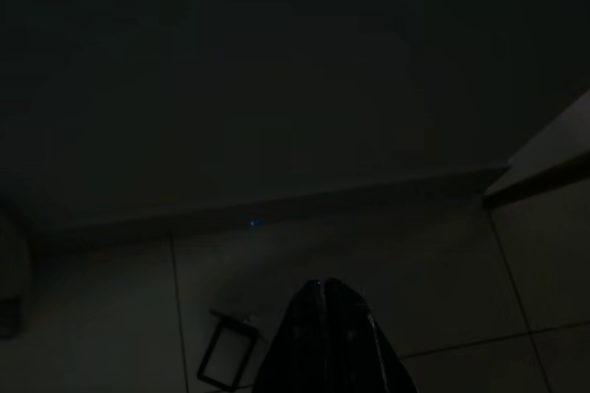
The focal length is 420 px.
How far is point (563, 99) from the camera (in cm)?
54.4
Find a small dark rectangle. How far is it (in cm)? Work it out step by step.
Position in the image: (228, 349)
Edges: (210, 383), (237, 320)
Apparent size = sqrt((237 - 210)**2 + (383 - 320)**2) = 69 px
True size ~ 10.9 cm
Distance = focal length * true size / apparent size = 420 * 10.9 / 69 = 66.3 cm
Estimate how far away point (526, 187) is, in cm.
71.7
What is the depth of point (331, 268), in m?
0.751
